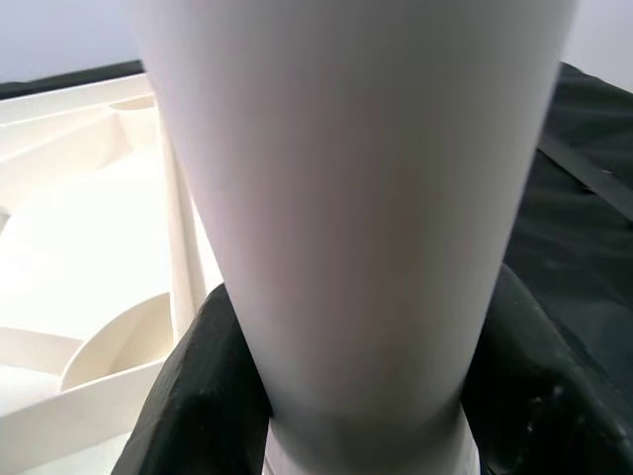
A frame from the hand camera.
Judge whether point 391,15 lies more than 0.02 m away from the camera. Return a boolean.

true

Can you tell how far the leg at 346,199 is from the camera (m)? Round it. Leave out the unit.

0.05

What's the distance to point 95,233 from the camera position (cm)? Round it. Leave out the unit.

23

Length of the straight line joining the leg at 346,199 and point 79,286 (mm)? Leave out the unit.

195

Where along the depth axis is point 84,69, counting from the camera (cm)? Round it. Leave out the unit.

46

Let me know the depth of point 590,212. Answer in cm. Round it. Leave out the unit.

27

